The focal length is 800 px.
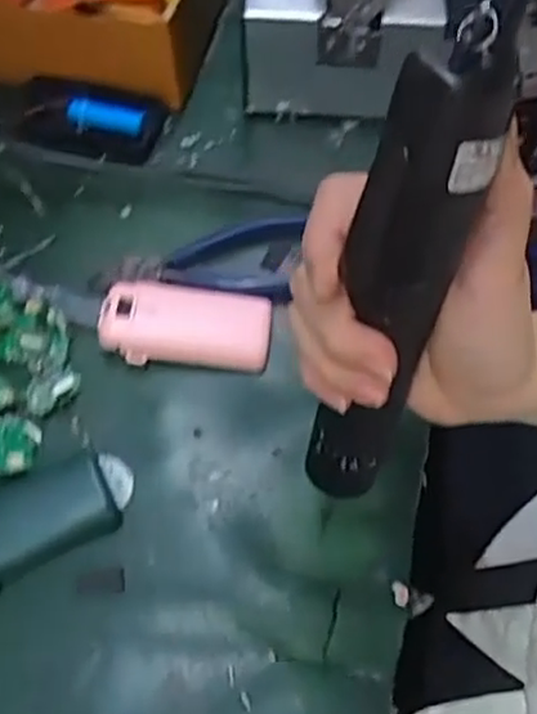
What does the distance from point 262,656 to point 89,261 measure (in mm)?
271

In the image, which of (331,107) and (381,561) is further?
(331,107)

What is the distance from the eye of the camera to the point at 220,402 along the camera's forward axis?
1.444 ft

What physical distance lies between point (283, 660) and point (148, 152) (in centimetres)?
32.5

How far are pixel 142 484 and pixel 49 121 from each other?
257mm

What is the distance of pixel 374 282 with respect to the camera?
28.1cm

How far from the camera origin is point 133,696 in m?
0.360

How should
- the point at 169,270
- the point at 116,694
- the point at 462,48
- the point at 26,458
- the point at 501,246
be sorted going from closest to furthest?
the point at 462,48, the point at 501,246, the point at 116,694, the point at 26,458, the point at 169,270

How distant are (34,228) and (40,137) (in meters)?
0.060

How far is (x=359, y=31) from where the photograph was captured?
48.9cm

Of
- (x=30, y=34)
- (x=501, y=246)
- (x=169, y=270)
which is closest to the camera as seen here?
(x=501, y=246)

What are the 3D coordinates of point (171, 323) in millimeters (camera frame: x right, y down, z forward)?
(-54, -18, 450)

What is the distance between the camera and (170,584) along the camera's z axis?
38.4 centimetres

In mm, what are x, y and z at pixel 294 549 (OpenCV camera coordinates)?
(13, 97, 396)

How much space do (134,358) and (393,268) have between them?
0.205 m

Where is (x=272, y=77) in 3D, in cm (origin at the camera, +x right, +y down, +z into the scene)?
(0.3, -18.0, 51.9)

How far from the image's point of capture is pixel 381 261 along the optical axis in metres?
0.276

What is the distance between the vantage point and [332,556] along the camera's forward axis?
394 millimetres

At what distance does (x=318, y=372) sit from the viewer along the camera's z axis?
310mm

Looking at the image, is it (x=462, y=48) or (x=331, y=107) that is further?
(x=331, y=107)

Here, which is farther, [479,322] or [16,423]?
[16,423]

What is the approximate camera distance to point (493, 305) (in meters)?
0.296

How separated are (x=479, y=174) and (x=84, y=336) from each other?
271 millimetres
